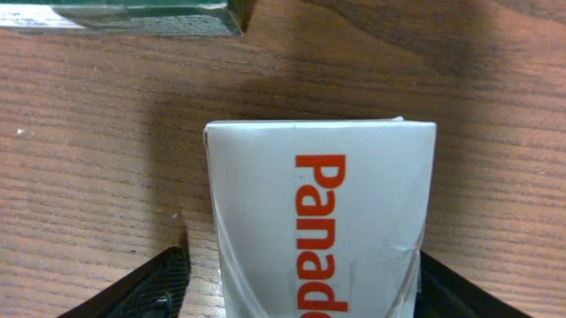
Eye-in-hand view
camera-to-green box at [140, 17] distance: 63 mm
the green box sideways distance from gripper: 31 mm to the left
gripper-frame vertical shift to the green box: 73 mm up
